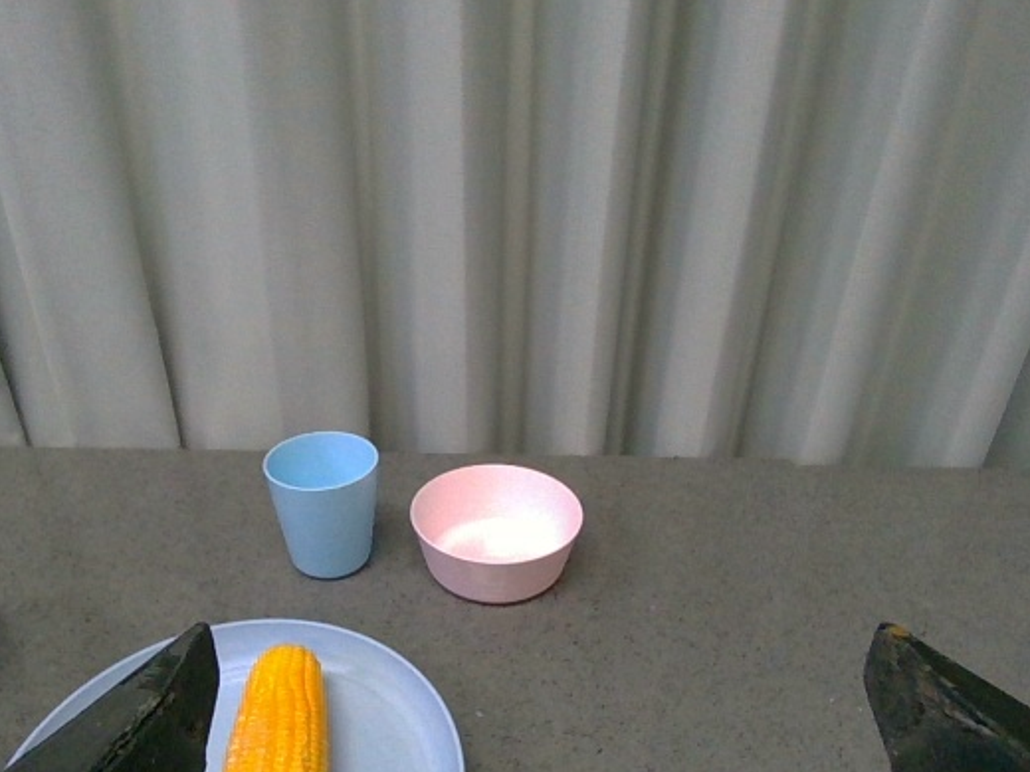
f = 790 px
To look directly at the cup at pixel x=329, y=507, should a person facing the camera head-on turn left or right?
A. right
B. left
A. right
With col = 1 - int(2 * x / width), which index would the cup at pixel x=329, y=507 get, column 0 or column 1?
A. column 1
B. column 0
A. column 1
